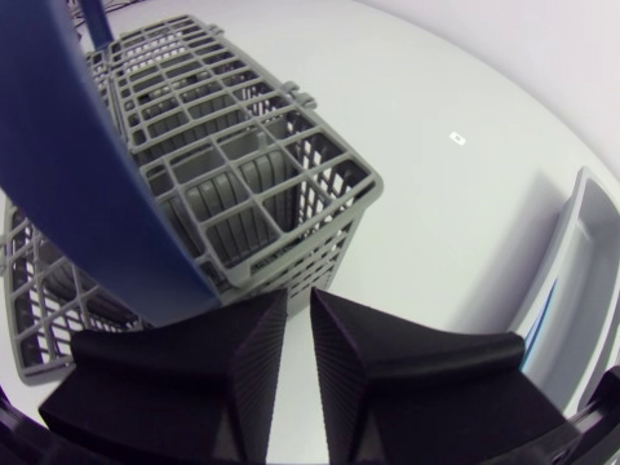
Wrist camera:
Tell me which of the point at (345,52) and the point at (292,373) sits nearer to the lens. The point at (292,373) is closer.
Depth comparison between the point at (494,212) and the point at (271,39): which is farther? The point at (271,39) is deeper.
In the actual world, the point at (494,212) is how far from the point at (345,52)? About 29.1 cm.
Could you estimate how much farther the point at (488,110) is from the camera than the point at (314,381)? It's 14.6 cm farther away.
